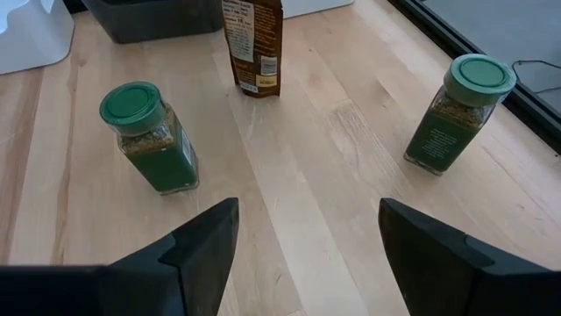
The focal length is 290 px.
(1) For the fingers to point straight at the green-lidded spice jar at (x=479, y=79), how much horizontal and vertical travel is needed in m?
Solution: Right 0.132 m, up 0.039 m.
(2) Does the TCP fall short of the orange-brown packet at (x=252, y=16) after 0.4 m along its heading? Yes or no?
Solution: No.
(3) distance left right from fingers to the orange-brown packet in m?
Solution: Left 0.041 m.
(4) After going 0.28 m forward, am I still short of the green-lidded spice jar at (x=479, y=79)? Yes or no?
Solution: No.
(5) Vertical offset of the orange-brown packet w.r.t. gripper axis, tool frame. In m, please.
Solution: Up 0.091 m.
